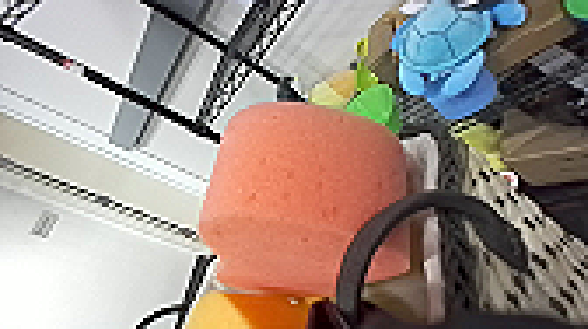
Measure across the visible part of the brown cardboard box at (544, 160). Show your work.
Physical size ≈ 15.5 cm
Edges: (544, 120), (544, 183)
Apparent size = 183 - 120 = 63 px
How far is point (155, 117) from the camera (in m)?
1.379
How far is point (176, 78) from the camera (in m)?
1.167
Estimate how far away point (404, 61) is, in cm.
58.1
